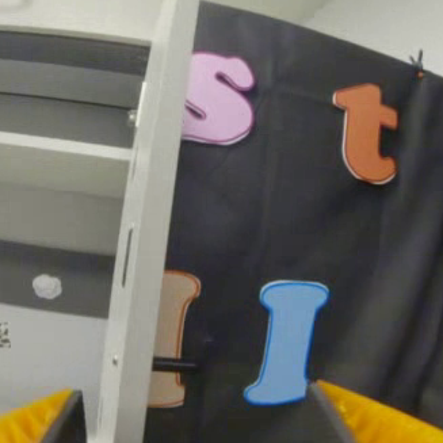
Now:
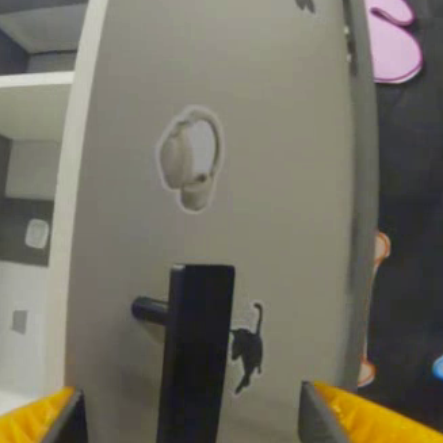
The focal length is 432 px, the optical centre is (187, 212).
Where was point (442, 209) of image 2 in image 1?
[252, 257]
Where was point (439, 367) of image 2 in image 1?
[249, 394]
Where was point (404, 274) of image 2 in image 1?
[213, 312]
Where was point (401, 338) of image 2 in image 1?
[212, 367]
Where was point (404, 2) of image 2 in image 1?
[248, 68]
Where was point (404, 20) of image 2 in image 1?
[245, 86]
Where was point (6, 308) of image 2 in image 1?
out of view
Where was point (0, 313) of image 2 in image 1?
out of view
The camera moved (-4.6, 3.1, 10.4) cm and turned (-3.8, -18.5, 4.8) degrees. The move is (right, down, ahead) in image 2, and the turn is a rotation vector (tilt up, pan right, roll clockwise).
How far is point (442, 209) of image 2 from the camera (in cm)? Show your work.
In image 1: (252, 257)
Lens distortion: too large to triangulate
Estimated depth ≈ 65.4 cm
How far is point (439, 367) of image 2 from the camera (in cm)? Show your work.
In image 1: (249, 394)
Lens distortion: too large to triangulate
Estimated depth ≈ 65.4 cm
